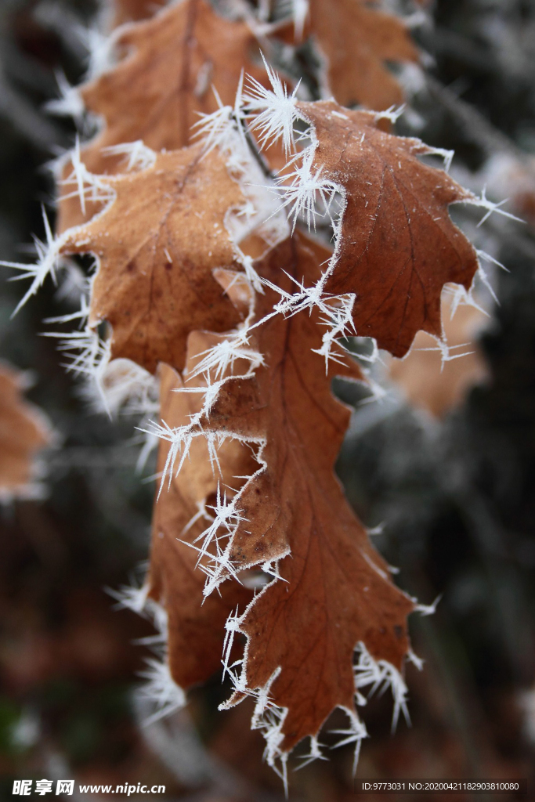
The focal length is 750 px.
Looking at this picture, how long is the brown oak leaf at [303, 522]? Round it.
Answer: 8cm.
Distance, the brown oak leaf at [303, 522] to the white frost needle at [381, 681]? Round it.
Answer: 4cm.
